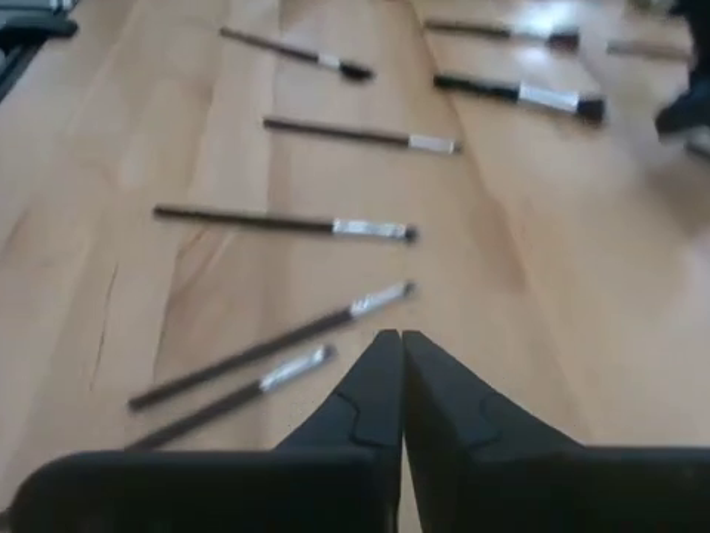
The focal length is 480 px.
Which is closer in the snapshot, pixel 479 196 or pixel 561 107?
pixel 479 196

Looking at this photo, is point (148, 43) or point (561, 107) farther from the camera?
point (148, 43)

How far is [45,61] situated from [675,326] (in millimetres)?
481

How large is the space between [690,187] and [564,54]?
0.194 m

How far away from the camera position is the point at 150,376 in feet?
0.685

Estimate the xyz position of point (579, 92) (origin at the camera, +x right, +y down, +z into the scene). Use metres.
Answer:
(0.186, -0.144, 0.396)

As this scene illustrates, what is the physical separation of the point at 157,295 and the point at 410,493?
150 millimetres

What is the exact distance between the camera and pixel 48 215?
0.271 metres

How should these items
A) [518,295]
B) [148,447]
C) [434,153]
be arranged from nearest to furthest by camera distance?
[148,447] < [518,295] < [434,153]

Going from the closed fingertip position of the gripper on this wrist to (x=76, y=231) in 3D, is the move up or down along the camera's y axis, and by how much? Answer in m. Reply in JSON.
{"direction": "up", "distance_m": 0.038}

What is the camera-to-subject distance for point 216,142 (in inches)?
12.76

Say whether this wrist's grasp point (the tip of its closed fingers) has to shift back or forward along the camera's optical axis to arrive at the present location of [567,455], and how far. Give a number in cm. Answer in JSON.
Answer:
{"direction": "back", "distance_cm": 6.7}

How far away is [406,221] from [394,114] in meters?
0.115

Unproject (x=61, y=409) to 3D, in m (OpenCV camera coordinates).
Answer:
(-0.121, 0.059, 0.197)

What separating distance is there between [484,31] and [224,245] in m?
0.355

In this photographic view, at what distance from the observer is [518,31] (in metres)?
0.471

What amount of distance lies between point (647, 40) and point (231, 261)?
18.57 inches

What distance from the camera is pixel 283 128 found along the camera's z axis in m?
0.339

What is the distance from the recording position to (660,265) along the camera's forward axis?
268mm

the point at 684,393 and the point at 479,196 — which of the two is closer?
the point at 684,393

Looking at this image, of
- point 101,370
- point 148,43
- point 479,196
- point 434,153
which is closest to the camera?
point 101,370

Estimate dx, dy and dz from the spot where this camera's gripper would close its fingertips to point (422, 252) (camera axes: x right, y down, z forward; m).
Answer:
(0.026, -0.027, 0.156)

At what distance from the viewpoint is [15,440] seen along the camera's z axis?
0.615 feet

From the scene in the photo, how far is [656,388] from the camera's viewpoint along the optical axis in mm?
216

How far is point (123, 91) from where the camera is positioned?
363 mm

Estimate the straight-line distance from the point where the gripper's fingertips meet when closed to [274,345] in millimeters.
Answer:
124

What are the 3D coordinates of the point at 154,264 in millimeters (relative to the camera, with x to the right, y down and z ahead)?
(-105, -1, 251)
